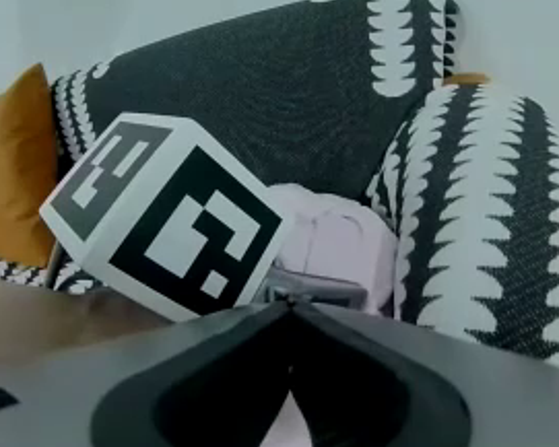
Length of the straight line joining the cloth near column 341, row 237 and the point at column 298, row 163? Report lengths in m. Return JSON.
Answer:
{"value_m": 0.154}
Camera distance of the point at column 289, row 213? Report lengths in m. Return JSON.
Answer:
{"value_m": 0.140}
